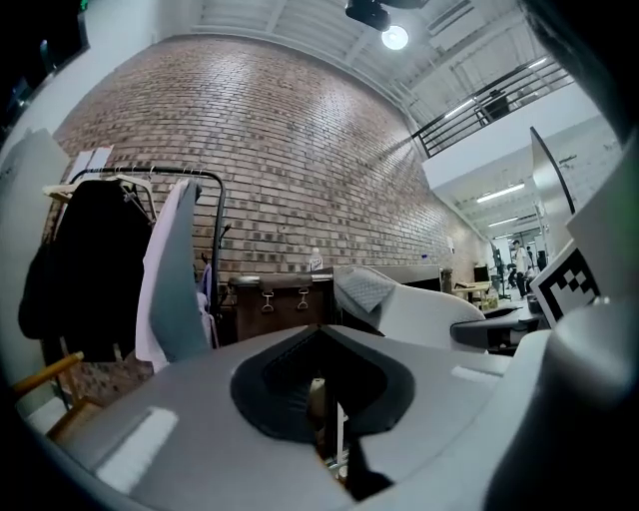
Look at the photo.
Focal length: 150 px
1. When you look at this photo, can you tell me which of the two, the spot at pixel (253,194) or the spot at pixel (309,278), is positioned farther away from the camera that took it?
spot at pixel (253,194)
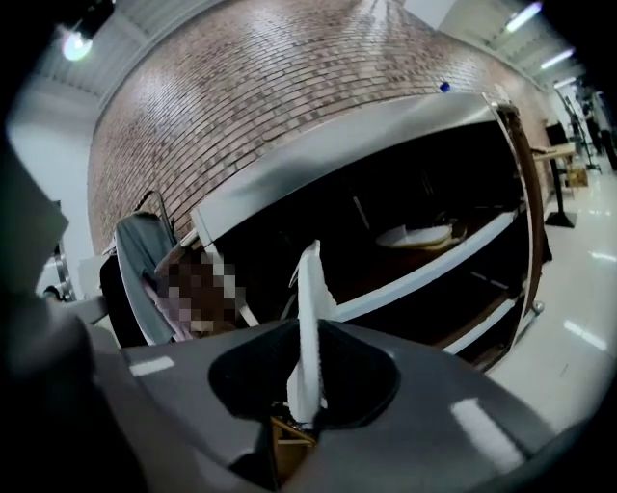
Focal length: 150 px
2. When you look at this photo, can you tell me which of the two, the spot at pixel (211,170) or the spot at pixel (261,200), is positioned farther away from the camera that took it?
spot at pixel (211,170)
